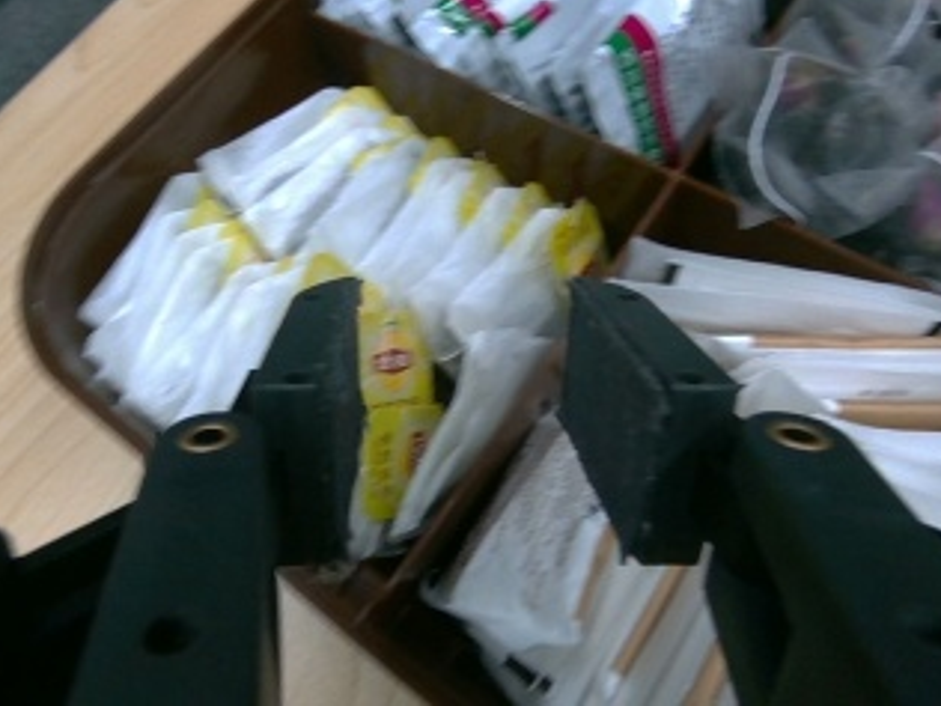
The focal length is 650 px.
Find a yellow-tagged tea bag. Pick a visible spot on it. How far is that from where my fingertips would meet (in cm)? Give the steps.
Where the fingertips would meet: at (477, 360), depth ≈ 11.2 cm
Yellow-tagged tea bag: at (400, 427), depth ≈ 16.4 cm
Forward = object depth - fingertip depth = 16.4 - 11.2 = 5.2 cm
Right of the fingertips ≈ -1.5 cm
Down from the fingertips ≈ 1.8 cm
Distance = √(forward² + right² + down²) = √(5.2² + (-1.5)² + 1.8²) = 5.7 cm
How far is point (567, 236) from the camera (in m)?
0.175
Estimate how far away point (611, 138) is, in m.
0.165
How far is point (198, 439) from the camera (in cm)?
7.5
